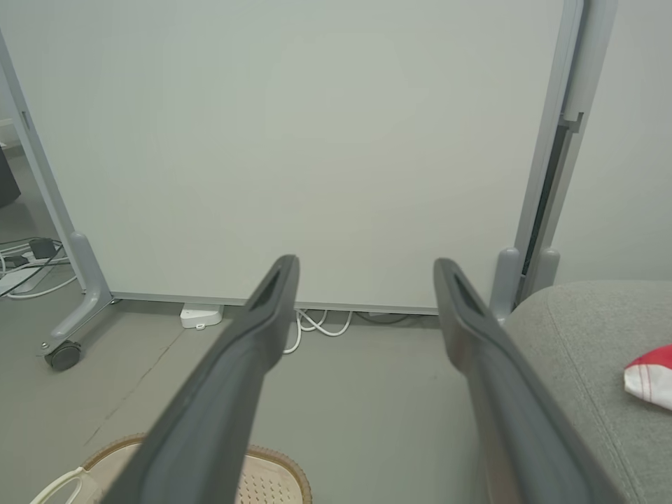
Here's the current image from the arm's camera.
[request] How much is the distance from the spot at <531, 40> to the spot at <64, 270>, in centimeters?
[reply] ~140.3 cm
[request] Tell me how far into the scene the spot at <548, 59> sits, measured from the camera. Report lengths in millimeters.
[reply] ~496 mm
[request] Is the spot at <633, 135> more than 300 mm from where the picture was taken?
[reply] Yes
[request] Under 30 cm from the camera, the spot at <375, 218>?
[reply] No
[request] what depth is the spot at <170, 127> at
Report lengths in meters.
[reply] ~0.662 m
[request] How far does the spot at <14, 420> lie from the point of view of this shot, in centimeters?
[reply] ~67.7 cm
